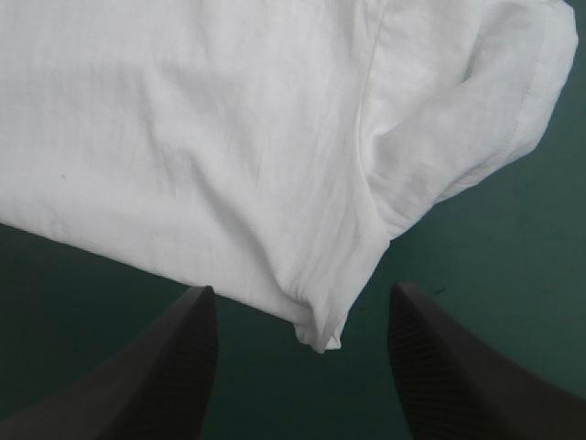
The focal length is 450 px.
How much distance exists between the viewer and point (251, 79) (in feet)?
0.870

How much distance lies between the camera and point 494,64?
0.738 feet

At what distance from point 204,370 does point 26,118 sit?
0.251 metres

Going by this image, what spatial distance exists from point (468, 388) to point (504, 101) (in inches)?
7.22

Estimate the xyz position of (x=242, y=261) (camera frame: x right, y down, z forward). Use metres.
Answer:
(-0.030, 0.037, 0.269)

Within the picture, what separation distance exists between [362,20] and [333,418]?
0.759 feet

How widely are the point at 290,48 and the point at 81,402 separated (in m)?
0.227

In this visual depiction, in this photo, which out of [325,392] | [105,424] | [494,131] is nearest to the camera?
[105,424]

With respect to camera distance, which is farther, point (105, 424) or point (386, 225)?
point (386, 225)

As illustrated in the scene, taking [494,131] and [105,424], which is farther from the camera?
[494,131]

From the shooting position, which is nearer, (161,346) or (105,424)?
(105,424)

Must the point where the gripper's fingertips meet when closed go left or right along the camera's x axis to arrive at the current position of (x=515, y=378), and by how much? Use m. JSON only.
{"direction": "right", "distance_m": 0.035}

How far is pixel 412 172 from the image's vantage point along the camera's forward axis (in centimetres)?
23.1

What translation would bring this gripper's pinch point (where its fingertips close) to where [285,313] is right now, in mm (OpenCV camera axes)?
(-5, 34, 138)

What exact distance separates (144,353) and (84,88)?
0.244 m

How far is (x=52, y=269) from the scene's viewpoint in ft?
0.968

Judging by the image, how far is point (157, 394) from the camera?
7.8 centimetres

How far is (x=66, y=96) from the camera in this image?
28.6cm

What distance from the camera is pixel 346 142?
10.20 inches

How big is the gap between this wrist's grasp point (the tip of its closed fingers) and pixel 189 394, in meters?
0.035

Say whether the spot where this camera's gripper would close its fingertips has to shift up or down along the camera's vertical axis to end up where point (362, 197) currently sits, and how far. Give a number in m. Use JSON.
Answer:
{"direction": "up", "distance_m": 0.033}

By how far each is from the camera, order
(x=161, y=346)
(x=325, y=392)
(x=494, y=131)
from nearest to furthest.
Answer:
1. (x=161, y=346)
2. (x=494, y=131)
3. (x=325, y=392)

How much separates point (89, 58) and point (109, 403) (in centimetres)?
26.3

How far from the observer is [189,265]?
27.4 cm

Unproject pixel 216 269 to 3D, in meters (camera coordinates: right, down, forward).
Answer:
(-0.045, 0.043, 0.271)

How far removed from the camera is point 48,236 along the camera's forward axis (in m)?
0.288

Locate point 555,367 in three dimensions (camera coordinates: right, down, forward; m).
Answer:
(0.144, 0.092, 0.250)
